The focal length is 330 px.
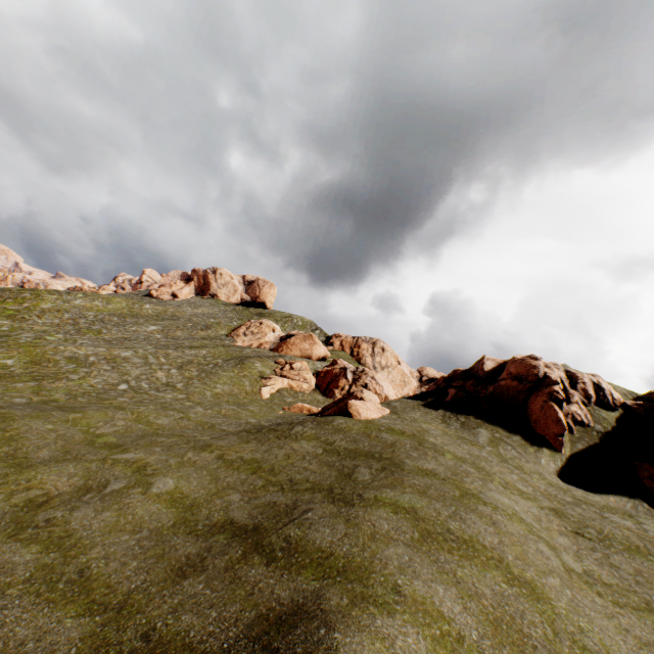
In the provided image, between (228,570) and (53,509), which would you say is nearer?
(228,570)

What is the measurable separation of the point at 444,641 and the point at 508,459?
517 inches

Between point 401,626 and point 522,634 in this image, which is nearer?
point 401,626

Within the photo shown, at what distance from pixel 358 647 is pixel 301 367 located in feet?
127

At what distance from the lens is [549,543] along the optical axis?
10.1m

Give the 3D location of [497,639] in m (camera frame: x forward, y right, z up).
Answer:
(6.14, 3.20, -5.86)

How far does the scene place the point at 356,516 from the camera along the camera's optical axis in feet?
30.7

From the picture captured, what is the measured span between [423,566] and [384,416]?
12.5 metres

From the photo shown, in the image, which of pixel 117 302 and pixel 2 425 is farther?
pixel 117 302

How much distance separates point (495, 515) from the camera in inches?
402

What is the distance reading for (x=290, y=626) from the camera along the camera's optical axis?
18.4ft

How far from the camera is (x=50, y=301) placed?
55.8 metres

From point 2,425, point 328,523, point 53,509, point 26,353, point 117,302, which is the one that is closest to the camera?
point 328,523

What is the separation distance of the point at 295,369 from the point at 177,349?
54.0 ft

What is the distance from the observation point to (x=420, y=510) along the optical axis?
9891mm

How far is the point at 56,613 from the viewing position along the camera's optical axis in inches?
249

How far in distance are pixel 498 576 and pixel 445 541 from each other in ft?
4.34

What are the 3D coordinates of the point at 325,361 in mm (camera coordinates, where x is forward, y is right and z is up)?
(59656, -280, -6245)

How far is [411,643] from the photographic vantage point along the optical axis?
5254 millimetres

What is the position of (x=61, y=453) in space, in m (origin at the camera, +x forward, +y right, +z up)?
(13.69, -11.10, -5.28)

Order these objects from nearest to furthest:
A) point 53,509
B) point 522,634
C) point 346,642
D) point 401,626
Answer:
1. point 346,642
2. point 401,626
3. point 522,634
4. point 53,509

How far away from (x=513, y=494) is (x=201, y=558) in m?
11.6

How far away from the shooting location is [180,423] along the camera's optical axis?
20562 mm
